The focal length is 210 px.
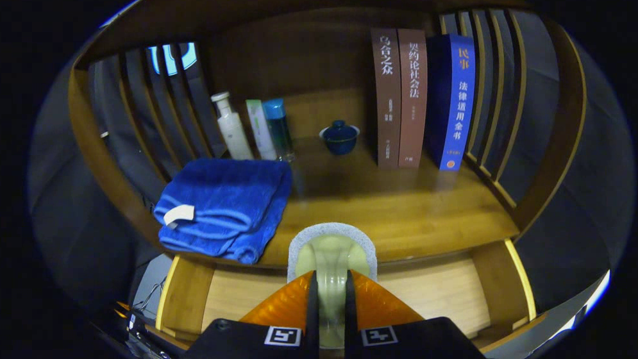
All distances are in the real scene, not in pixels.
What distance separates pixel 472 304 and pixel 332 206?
289mm

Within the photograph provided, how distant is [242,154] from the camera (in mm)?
400

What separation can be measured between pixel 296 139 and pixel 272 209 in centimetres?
26.5

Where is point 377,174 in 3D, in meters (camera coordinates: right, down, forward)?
(0.096, -0.011, 0.335)

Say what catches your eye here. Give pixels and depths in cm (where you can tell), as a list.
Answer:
- open drawer [432, 295]: 23.5 cm
- blue towel [224, 206]: 23.2 cm
- counter [406, 213]: 25.5 cm
- pale scrubbing sponge [331, 258]

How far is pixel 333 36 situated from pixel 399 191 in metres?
0.366

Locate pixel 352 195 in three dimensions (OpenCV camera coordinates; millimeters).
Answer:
(48, 26, 301)

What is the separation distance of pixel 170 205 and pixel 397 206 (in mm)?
315

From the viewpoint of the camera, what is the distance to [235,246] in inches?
8.61

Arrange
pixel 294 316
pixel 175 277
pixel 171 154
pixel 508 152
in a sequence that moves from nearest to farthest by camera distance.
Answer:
pixel 294 316 → pixel 508 152 → pixel 175 277 → pixel 171 154

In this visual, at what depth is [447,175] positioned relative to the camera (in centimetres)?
30.2

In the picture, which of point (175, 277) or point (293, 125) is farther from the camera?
point (293, 125)

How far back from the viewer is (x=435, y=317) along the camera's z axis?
20.4cm

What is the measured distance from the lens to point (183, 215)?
22.3 centimetres

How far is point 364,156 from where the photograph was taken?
0.381 m

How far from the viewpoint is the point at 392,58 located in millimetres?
219

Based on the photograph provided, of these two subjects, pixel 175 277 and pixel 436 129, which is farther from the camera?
pixel 436 129

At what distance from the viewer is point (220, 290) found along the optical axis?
0.300 m
